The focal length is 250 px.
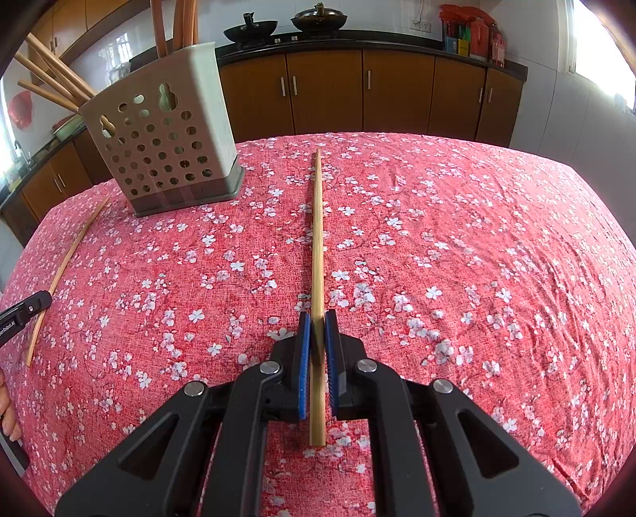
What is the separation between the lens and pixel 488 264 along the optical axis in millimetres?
145

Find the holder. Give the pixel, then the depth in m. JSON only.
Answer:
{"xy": [162, 139], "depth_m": 0.154}

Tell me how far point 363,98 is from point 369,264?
1261mm

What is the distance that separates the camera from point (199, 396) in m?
0.06

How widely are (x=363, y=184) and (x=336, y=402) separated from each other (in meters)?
0.19

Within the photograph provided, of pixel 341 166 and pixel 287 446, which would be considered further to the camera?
pixel 341 166

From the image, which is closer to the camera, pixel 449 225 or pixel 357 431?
pixel 357 431

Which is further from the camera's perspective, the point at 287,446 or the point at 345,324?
the point at 345,324

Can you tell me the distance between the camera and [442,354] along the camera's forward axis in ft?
0.36

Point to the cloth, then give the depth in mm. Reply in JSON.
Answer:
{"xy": [476, 258], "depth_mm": 150}

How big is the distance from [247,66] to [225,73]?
0.11 meters

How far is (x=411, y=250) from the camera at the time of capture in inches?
6.27

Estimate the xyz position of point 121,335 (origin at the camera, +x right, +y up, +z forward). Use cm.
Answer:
(-13.7, -5.3, 12.5)

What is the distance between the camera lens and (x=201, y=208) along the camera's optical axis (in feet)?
0.68

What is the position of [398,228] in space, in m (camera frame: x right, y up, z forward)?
(0.060, 0.022, 0.173)

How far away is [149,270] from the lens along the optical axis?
0.16m

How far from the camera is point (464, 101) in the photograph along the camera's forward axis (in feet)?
3.42

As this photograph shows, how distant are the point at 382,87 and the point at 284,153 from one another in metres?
1.14

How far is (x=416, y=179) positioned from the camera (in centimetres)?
21.7
